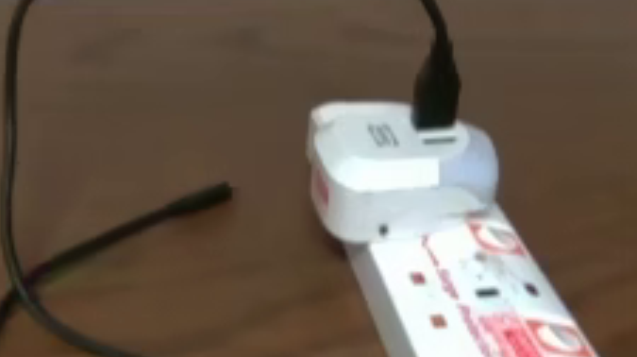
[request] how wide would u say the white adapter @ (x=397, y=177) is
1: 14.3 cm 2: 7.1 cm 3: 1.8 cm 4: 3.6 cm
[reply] 2: 7.1 cm
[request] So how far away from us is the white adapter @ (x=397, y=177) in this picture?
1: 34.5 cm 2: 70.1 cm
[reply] 1: 34.5 cm
